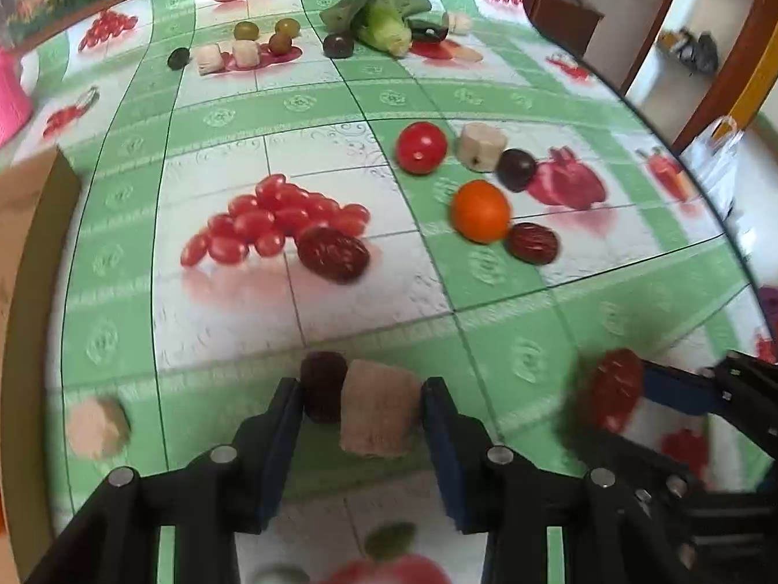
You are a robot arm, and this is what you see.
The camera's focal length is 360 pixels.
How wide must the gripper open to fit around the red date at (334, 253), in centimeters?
2
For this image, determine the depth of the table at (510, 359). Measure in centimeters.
15
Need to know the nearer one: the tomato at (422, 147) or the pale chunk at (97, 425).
pale chunk
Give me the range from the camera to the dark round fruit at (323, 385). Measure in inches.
5
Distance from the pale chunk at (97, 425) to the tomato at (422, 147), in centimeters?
20
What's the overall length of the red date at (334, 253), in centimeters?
3
